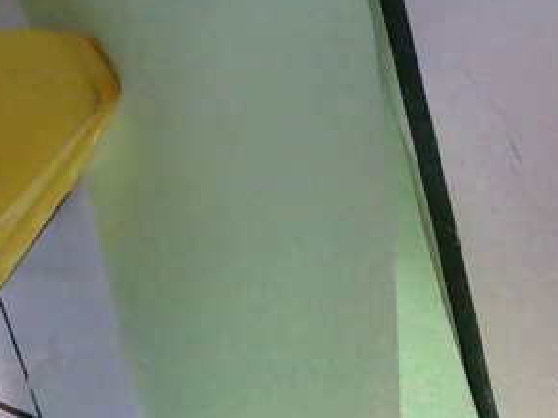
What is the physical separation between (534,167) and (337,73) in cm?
3.2

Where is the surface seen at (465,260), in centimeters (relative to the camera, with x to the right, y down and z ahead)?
(2.4, 0.7, 9.4)

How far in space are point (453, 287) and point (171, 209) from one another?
2.73 inches

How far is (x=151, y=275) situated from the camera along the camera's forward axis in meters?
0.166

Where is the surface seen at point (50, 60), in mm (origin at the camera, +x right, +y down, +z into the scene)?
(-36, -24, 127)

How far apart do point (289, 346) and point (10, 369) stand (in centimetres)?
17.6

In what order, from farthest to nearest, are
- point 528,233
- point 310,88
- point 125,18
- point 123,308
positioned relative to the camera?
point 123,308
point 125,18
point 310,88
point 528,233

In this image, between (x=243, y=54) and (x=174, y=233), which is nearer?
(x=243, y=54)

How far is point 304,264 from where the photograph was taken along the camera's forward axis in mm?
121

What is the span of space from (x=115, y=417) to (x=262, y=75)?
12.6 centimetres

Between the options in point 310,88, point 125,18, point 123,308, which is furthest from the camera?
point 123,308

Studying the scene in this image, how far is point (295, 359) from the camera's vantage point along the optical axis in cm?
13.1

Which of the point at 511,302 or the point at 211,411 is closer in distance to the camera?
the point at 511,302

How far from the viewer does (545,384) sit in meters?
0.089

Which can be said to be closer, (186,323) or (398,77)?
(398,77)

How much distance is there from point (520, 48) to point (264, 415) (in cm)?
9.1

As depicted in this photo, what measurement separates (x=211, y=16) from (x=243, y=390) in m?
0.071

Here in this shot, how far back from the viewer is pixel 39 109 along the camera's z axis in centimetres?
12.3

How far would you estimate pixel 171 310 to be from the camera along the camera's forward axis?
0.163m

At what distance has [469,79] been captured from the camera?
0.086m

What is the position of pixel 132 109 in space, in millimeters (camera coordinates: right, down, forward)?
(-28, -19, 150)

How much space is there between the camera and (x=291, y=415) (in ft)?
0.448

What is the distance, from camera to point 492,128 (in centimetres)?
8.6
